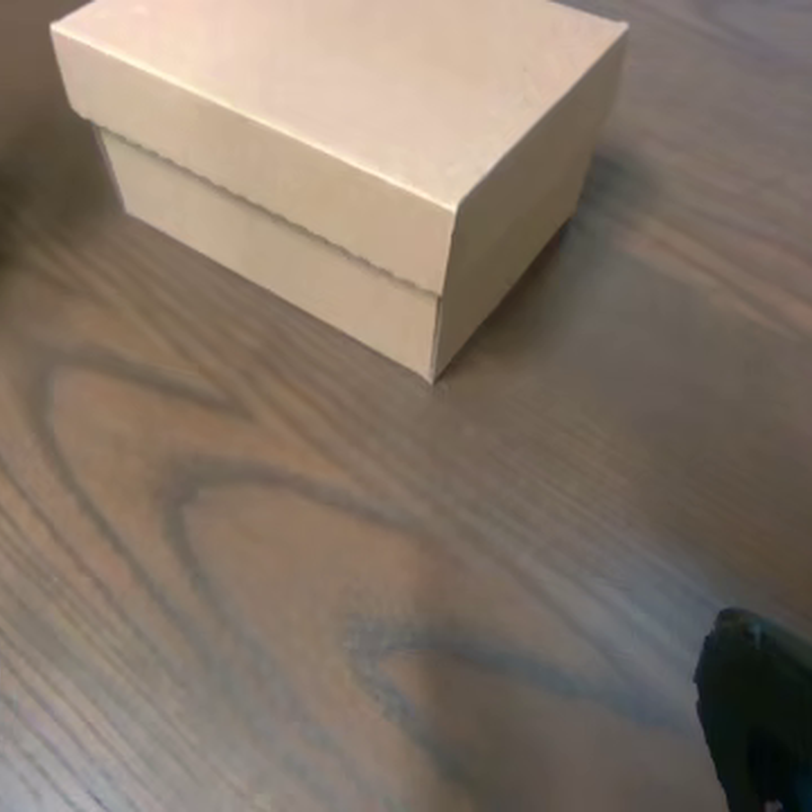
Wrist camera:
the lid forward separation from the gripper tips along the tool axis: 0.209 m
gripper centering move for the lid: Right: 0.002 m, then up: 0.058 m
